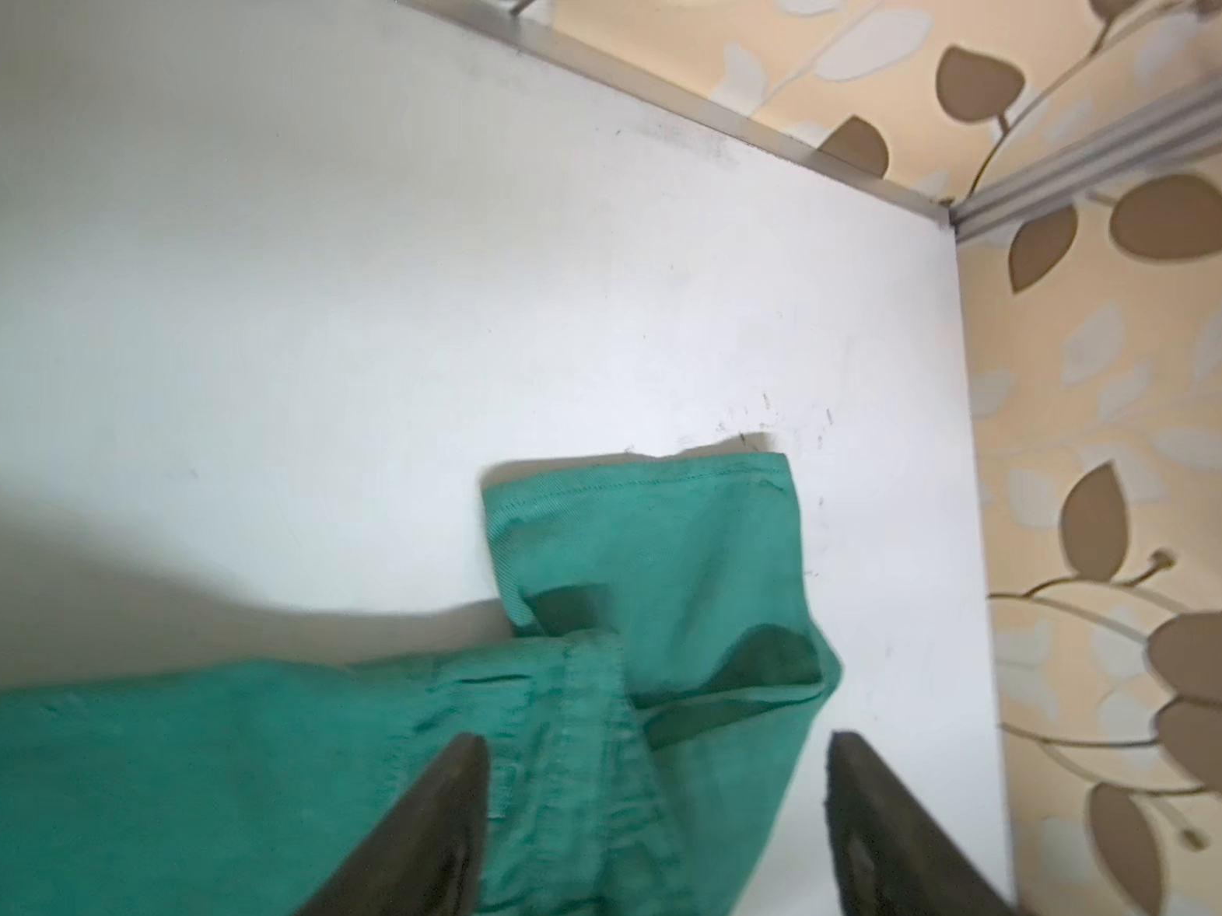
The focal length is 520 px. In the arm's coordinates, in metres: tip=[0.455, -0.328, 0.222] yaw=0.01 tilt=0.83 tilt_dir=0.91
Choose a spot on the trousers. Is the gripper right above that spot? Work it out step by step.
Trousers: at (642, 566)
Going straight down, the gripper lands at: (426, 632)
Gap right in the picture ≈ 0.116 m
Gap up in the picture ≈ 0.028 m
Picture right, in the arm's axes = (cos(yaw), sin(yaw)) = (cos(0.01), sin(0.01)) = (1.000, 0.010)
Picture up, in the arm's axes = (-sin(yaw), cos(yaw)) = (-0.010, 1.000)
Move = gap right × picture right + gap up × picture up = 0.116 × (1.000, 0.010) + 0.028 × (-0.010, 1.000) = (0.116, 0.029) m
New position = tip + move = (0.455, -0.328) + (0.116, 0.029) = (0.571, -0.299) m
Length of the move = √(0.116² + 0.029²) = 0.120 m
Lined up (within 0.02 m)? 0.120 ≥ 0.02, so no
